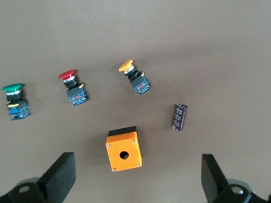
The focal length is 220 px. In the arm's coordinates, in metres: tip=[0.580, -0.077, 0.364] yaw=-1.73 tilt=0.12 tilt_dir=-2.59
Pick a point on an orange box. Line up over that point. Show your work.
Orange box: at (123, 148)
Where the gripper would land: (136, 75)
Offset right in the picture ≈ -0.035 m
Offset up in the picture ≈ -0.163 m
Picture right, in the arm's axes = (cos(yaw), sin(yaw)) = (cos(-1.73), sin(-1.73)) = (-0.159, -0.987)
Picture up, in the arm's axes = (-sin(yaw), cos(yaw)) = (0.987, -0.159)
Move = offset right × picture right + offset up × picture up = -0.035 × (-0.159, -0.987) + (-0.163) × (0.987, -0.159) = (-0.155, 0.060) m
Target = tip + move = (0.580, -0.077) + (-0.155, 0.060) = (0.425, -0.017) m
Length of the move = √((-0.155)² + 0.060²) = 0.166 m
Lined up before the move (within 0.02 m)? 0.166 ≥ 0.02, so no
